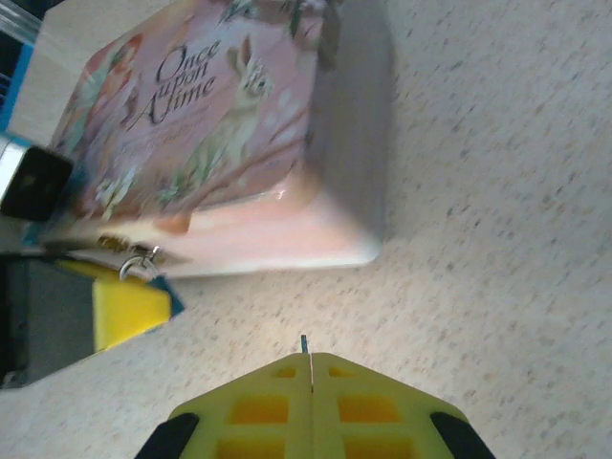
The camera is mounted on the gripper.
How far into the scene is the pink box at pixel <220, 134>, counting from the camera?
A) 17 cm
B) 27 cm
A
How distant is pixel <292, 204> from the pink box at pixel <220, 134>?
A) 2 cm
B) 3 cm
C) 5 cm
C
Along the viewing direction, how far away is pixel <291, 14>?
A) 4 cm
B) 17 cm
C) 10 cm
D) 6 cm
B
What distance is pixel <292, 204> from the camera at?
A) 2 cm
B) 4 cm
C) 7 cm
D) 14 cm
D
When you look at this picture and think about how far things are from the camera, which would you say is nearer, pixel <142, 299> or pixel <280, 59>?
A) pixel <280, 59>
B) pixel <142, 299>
A
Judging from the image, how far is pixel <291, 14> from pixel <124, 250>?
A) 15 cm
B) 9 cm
A
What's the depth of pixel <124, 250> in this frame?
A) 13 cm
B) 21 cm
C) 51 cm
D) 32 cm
B
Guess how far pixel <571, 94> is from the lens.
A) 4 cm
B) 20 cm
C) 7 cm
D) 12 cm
B
